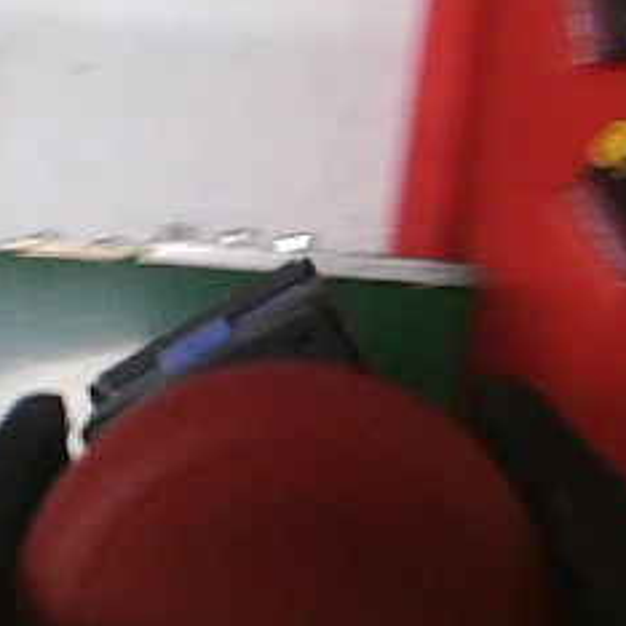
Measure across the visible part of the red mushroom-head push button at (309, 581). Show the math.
Actual size: about 3.4 cm
Opposite edges: (20, 581), (544, 581)
Apparent size = 544 - 20 = 524 px
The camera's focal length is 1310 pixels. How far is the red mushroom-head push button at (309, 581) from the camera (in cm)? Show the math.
Depth = focal length * actual size / apparent size = 1310 * 3.4 / 524 = 8.5 cm
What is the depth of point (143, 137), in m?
0.374
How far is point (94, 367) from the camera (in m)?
0.291
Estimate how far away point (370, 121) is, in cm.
37.6
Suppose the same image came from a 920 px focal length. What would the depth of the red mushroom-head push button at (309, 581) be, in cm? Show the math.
Depth = focal length * actual size / apparent size = 920 * 3.4 / 524 = 6.0 cm
